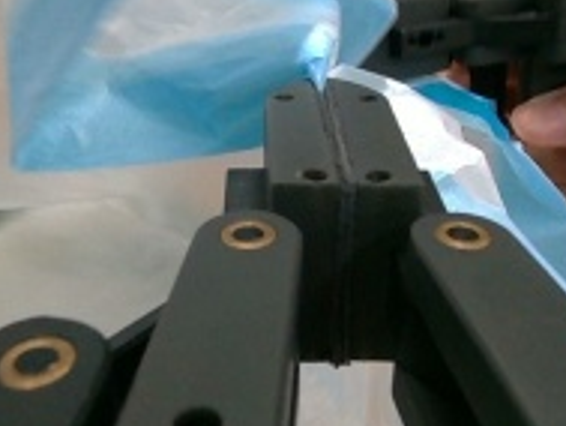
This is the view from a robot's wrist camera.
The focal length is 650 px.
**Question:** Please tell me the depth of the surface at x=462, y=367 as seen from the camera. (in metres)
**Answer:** 0.066 m

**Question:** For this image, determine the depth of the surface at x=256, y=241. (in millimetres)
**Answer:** 78 mm

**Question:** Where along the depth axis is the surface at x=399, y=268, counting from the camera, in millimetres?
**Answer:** 90 mm

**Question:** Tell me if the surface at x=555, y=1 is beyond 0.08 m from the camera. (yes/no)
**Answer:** Yes

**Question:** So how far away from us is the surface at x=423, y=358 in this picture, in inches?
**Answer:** 3.2 in

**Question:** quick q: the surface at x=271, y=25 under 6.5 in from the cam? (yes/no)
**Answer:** Yes

